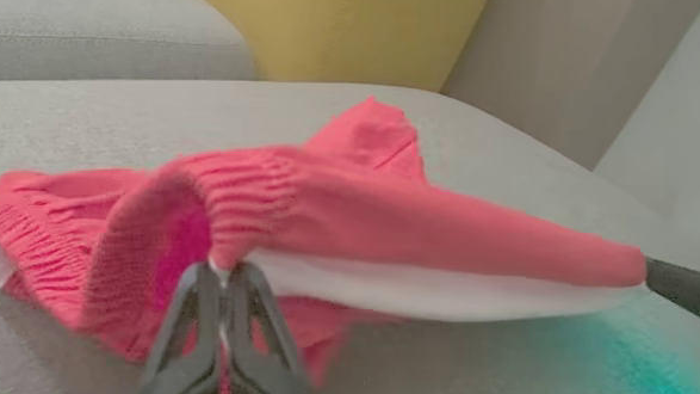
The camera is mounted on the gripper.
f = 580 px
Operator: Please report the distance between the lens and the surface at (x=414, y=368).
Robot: 27.6cm
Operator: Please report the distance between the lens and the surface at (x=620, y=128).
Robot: 110.2cm
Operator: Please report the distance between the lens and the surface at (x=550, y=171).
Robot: 62.3cm
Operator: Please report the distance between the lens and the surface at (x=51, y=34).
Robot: 55.8cm
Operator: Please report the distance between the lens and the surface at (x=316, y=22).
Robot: 77.5cm
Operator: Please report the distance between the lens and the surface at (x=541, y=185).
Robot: 57.6cm
